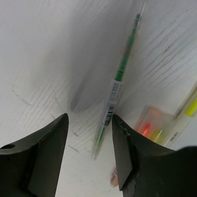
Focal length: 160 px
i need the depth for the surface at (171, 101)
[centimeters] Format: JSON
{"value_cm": 13.2}
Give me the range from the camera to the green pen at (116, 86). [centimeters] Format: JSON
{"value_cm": 13.2}
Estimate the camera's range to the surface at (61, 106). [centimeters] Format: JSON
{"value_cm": 15.2}
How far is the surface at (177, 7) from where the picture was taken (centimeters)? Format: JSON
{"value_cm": 9.8}
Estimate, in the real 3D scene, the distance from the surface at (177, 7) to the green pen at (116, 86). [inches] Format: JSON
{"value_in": 2.6}
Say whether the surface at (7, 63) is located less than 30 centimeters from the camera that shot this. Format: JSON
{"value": true}
